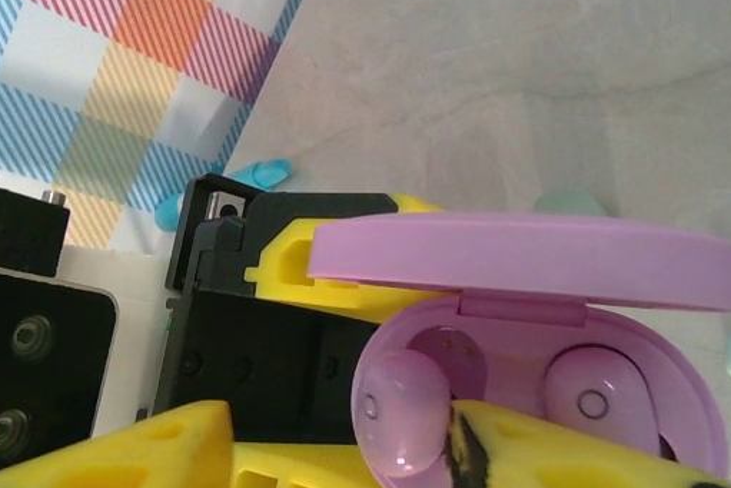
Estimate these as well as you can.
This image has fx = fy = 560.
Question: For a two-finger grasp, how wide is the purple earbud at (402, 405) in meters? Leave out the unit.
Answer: 0.016

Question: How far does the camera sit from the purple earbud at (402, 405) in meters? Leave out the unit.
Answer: 0.091

